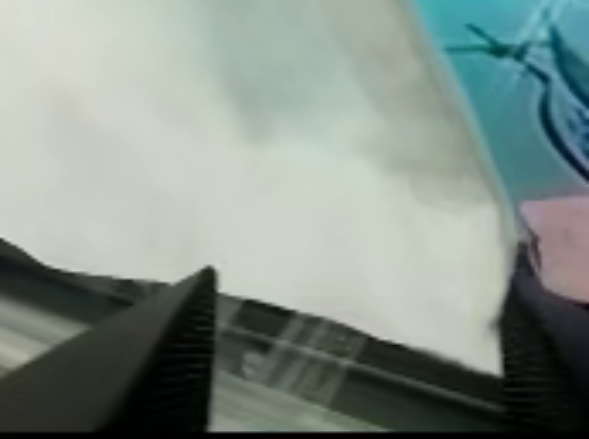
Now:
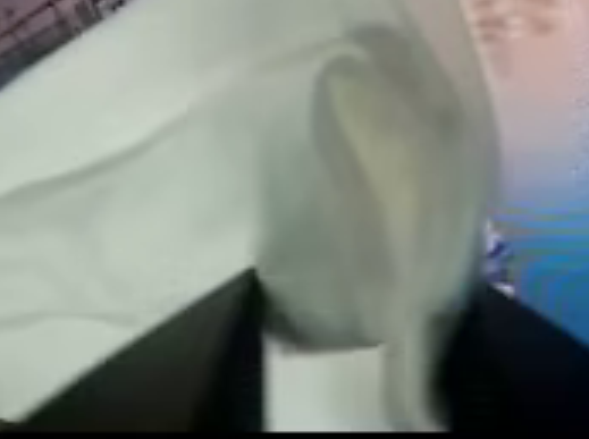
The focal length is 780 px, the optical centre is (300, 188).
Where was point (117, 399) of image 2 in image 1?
on the gripper
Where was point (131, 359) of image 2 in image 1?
on the gripper
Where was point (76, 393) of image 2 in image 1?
on the gripper
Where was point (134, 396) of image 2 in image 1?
on the gripper
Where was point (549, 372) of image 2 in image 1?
on the gripper
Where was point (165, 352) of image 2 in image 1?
on the gripper
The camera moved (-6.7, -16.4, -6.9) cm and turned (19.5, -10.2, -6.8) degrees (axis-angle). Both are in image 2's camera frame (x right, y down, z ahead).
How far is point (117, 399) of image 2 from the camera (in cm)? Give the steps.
Same point in image 1: it moves with the camera, so can't triangulate
Depth by eye ≈ 11.0 cm
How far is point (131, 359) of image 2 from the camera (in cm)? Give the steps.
Same point in image 1: it moves with the camera, so can't triangulate
Depth by eye ≈ 12.4 cm
